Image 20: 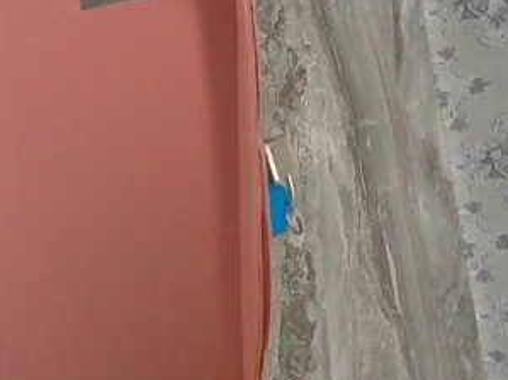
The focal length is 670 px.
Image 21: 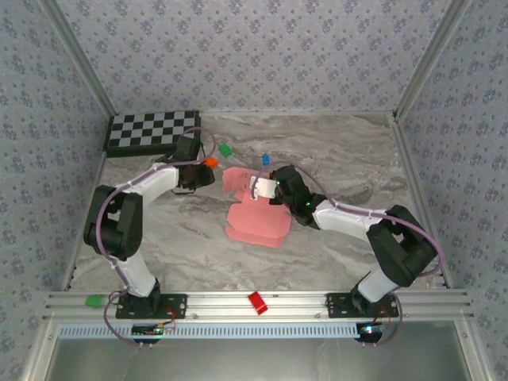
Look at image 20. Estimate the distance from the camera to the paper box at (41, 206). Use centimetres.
Approximately 14 centimeters
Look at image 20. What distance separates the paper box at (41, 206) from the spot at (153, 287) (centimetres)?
Approximately 3 centimeters
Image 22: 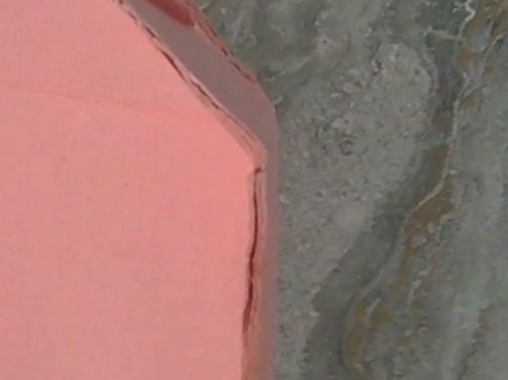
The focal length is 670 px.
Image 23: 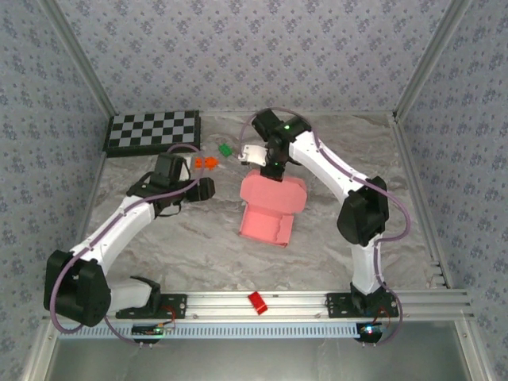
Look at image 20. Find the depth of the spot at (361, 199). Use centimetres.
Approximately 36 centimeters
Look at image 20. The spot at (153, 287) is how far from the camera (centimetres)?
Approximately 13 centimeters
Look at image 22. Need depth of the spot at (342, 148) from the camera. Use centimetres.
Approximately 24 centimeters
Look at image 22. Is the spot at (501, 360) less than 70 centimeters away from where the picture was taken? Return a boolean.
True
